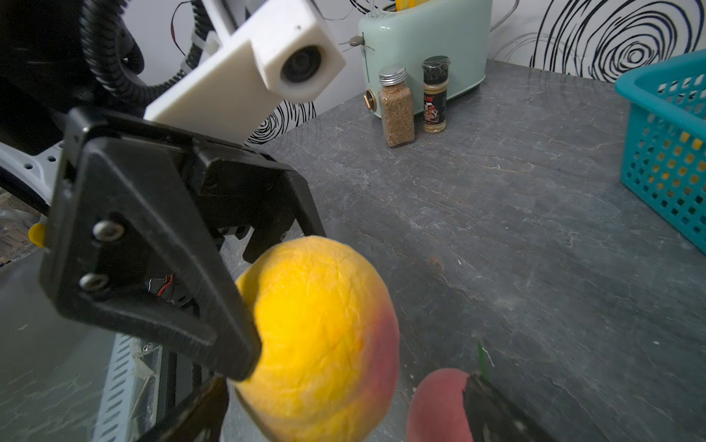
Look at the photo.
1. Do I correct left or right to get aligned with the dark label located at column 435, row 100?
right
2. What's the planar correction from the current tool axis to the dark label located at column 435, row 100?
5.7 inches to the right; 2.8 inches up
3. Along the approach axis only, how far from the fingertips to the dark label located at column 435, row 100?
15.2 inches
